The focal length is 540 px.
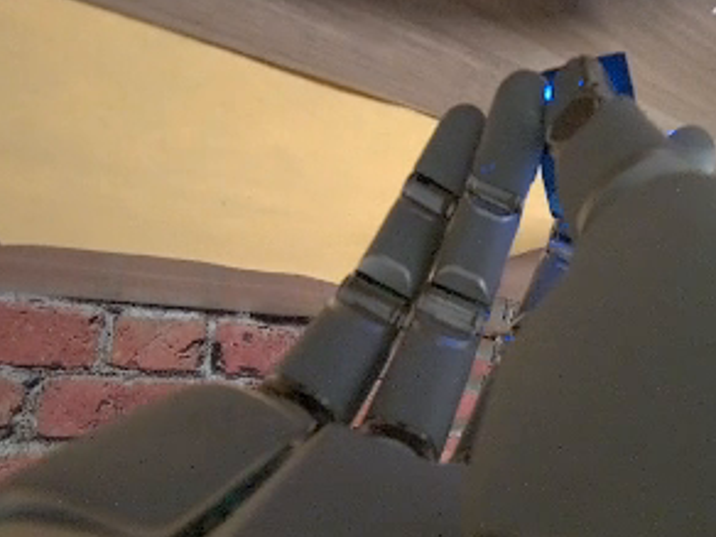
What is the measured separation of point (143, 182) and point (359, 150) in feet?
0.40

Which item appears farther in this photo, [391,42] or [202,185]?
[202,185]

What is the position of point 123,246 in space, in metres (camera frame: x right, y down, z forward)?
(-0.151, -0.010, 0.448)

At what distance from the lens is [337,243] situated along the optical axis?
1.316 feet

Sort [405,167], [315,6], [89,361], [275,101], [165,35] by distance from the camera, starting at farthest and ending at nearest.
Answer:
[89,361] → [405,167] → [275,101] → [165,35] → [315,6]

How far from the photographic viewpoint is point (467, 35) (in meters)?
0.17

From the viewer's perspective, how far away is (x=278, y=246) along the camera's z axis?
41.9 centimetres

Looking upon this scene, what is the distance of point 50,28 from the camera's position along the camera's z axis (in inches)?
7.88

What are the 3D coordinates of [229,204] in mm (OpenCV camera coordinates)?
(-64, -30, 339)

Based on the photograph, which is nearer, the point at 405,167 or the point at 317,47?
the point at 317,47

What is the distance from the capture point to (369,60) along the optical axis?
0.19m

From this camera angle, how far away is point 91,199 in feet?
1.15

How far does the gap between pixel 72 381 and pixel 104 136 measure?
475mm

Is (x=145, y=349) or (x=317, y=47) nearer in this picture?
(x=317, y=47)

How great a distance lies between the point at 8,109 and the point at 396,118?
0.461 feet

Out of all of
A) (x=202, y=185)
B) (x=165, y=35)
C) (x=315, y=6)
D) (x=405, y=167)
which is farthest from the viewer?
(x=202, y=185)

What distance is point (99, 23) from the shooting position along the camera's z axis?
19.4 centimetres

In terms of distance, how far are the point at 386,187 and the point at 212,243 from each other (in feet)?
0.58

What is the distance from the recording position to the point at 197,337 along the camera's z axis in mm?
727

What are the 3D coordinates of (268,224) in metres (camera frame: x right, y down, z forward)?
(-0.049, -0.023, 0.369)

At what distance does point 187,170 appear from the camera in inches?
11.73

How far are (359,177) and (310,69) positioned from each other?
8.6 cm

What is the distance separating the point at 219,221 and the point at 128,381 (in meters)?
0.39
